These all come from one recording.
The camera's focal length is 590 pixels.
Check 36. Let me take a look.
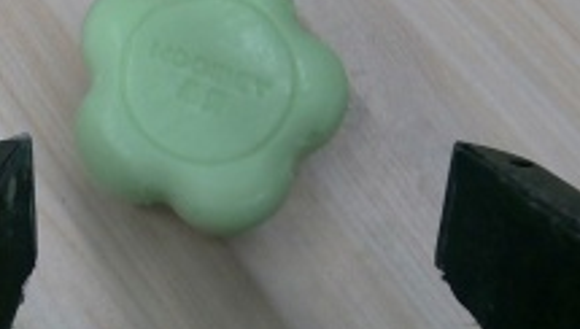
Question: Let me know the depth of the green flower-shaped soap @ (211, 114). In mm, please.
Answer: Roughly 126 mm from the viewpoint.

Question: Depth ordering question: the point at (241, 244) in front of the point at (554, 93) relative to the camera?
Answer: Yes

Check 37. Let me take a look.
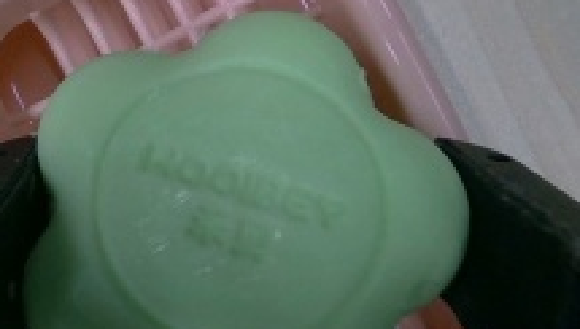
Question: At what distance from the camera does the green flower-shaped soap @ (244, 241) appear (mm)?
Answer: About 72 mm from the camera.

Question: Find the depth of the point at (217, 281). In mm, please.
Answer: Around 72 mm.

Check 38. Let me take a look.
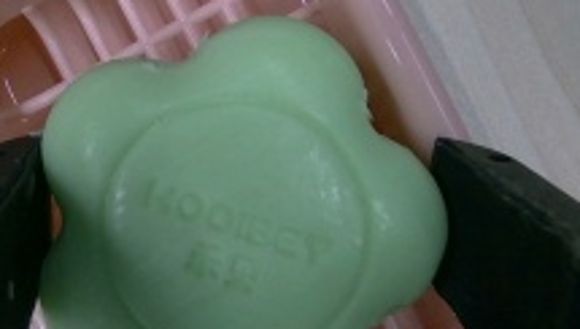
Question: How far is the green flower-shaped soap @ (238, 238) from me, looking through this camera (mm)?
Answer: The depth is 73 mm.

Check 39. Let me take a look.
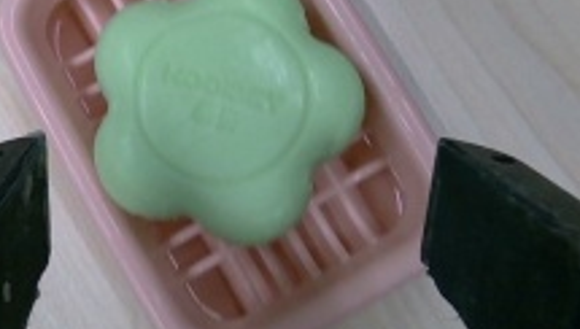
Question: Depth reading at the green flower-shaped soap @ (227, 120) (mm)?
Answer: Maybe 129 mm.

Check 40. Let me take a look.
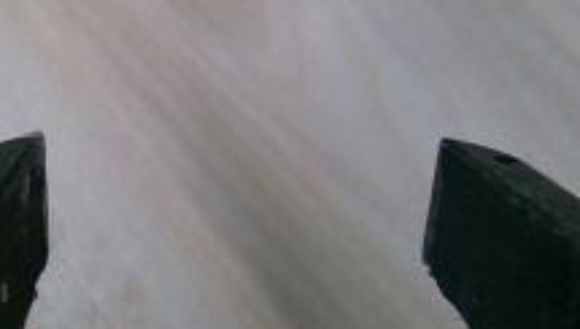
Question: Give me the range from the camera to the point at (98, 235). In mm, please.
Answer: Depth: 166 mm.

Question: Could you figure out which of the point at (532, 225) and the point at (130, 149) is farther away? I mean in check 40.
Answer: Probably the point at (130, 149).

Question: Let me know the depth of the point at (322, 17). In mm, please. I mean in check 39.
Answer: Its depth is about 157 mm.

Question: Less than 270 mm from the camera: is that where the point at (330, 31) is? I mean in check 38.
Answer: Yes

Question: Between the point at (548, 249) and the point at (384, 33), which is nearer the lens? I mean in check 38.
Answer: The closer one is the point at (548, 249).

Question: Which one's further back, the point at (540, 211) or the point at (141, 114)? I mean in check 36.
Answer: The point at (141, 114) is the more distant one.

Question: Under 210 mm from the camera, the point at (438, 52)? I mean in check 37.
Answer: Yes

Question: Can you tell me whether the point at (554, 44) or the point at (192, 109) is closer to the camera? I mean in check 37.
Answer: the point at (192, 109)

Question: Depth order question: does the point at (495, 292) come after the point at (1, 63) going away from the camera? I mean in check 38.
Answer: No

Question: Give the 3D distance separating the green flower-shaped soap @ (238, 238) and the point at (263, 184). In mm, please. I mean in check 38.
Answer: Estimated: 7 mm.

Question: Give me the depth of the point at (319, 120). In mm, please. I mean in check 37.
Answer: Maybe 74 mm.

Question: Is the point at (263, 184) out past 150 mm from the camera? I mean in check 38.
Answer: No

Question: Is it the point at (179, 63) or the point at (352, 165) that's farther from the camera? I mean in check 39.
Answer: My answer is the point at (352, 165).

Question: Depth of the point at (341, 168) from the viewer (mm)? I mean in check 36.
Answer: Close to 169 mm.

